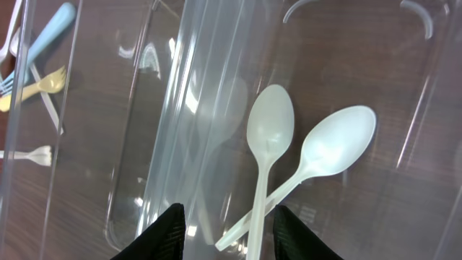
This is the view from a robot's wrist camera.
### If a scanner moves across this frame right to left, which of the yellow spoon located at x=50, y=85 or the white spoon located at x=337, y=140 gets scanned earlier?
the white spoon

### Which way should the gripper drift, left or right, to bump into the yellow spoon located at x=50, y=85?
left

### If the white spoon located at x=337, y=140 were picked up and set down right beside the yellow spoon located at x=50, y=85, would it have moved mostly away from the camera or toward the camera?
away from the camera

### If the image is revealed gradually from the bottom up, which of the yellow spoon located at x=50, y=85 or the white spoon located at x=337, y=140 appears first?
the white spoon

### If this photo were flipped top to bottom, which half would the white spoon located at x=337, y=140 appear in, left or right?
right

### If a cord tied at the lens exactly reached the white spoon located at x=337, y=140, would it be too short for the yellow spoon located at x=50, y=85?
yes

